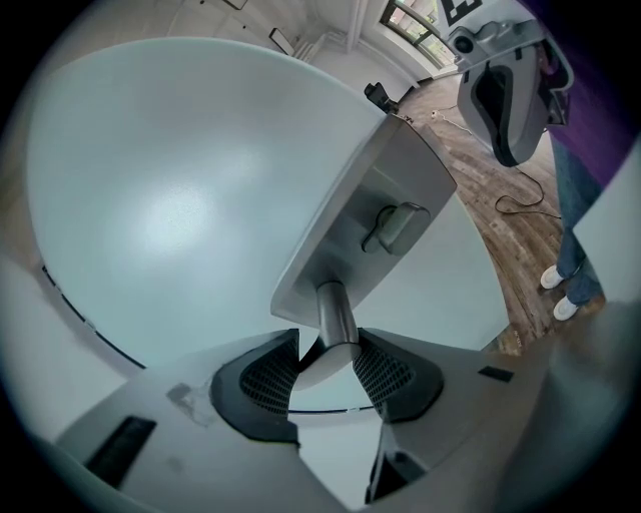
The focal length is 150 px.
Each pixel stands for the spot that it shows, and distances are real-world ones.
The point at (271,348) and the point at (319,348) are 2.7 centimeters apart.
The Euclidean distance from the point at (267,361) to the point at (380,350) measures 5.3 centimeters.
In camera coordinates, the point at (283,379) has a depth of 7.3 centimeters.
